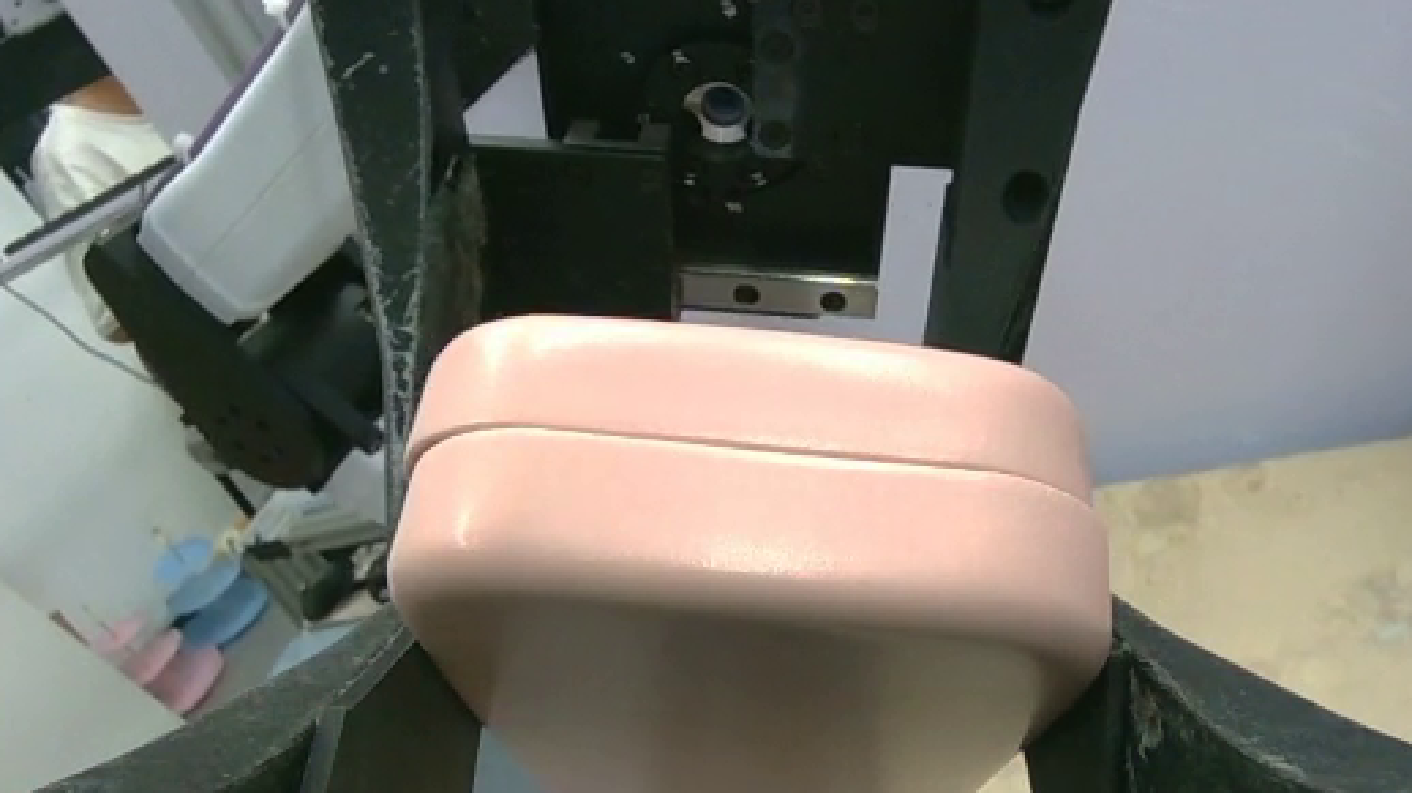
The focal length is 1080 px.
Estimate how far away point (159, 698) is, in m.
2.59
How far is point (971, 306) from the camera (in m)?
0.19
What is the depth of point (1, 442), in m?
2.34
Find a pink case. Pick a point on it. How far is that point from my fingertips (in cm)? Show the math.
Where the fingertips would meet: pixel (756, 553), depth ≈ 15.0 cm
Pink case: pixel (761, 587), depth ≈ 9.3 cm
Ahead = object depth - fingertip depth = 9.3 - 15.0 = -5.7 cm
Right of the fingertips ≈ 0.1 cm
Down from the fingertips ≈ -0.3 cm
Total distance = √(ahead² + right² + down²) = √((-5.7)² + 0.1² + (-0.3)²) = 5.7 cm
